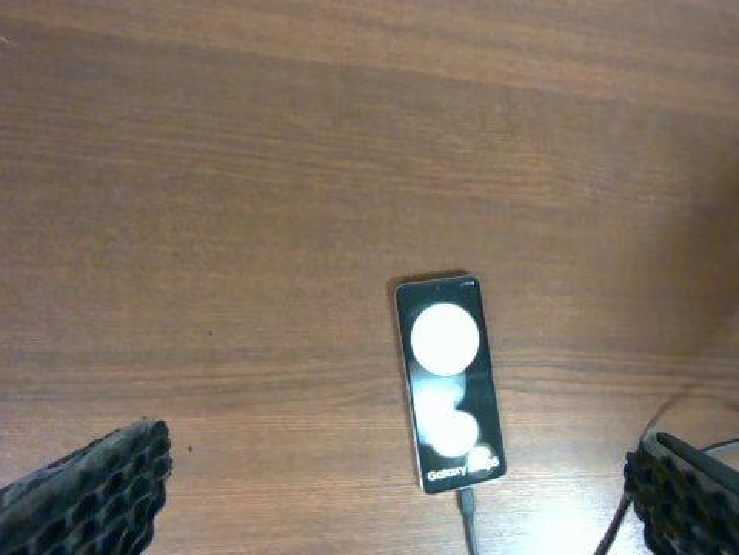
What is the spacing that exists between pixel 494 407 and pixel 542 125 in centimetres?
25.0

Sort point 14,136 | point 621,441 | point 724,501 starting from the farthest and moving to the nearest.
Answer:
point 621,441 > point 14,136 > point 724,501

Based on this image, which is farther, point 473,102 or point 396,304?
point 473,102

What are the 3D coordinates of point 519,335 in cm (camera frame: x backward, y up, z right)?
(-41.3, -4.9, 12.7)

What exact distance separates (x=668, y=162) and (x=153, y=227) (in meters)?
0.456

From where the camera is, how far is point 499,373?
16.02 inches

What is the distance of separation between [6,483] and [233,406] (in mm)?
150

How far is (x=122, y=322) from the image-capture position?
1.210 ft

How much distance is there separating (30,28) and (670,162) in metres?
0.542

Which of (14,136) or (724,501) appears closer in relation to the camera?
(724,501)

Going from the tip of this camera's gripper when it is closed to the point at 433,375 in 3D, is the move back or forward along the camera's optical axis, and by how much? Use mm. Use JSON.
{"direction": "forward", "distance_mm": 298}

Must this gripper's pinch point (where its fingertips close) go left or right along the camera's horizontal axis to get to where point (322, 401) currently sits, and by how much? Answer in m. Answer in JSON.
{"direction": "left", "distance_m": 0.042}

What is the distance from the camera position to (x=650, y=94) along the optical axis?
458mm

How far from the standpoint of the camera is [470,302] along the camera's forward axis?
0.403 metres

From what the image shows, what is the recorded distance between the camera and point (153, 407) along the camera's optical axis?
366 mm

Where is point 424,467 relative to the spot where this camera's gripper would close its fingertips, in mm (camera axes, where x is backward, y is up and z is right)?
(-291, -114, 36)

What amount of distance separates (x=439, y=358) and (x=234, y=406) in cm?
15.8

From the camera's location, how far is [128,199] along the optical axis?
378mm

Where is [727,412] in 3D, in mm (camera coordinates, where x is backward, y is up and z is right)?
(-437, -126, 334)

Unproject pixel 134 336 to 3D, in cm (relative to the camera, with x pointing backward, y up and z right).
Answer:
(-36.9, -4.2, -16.6)

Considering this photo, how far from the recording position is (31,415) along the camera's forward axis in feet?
1.164

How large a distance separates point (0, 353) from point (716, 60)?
669 mm

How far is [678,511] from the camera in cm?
8.1

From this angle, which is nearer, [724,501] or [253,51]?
[724,501]

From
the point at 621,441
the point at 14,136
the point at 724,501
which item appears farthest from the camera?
the point at 621,441

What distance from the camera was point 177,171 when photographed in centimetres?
38.5

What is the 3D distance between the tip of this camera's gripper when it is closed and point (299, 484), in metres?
0.311
